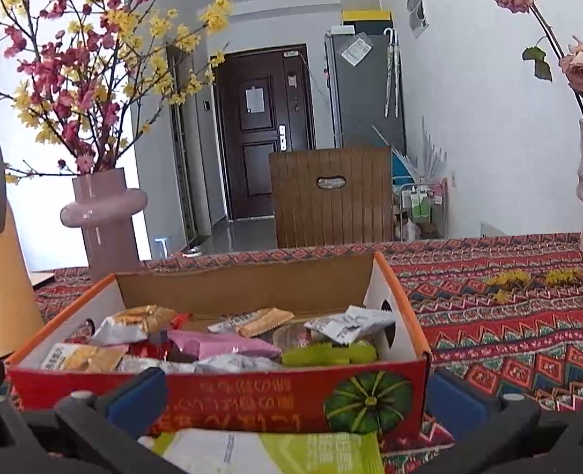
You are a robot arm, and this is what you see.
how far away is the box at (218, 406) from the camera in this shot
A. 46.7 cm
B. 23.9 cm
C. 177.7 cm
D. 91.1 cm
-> B. 23.9 cm
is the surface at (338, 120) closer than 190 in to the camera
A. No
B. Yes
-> B. Yes
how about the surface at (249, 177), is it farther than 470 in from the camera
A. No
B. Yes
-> A. No
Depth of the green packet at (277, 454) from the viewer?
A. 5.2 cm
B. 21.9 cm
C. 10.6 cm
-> B. 21.9 cm
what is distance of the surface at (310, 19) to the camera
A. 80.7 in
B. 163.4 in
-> B. 163.4 in
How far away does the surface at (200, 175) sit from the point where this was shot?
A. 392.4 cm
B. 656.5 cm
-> A. 392.4 cm
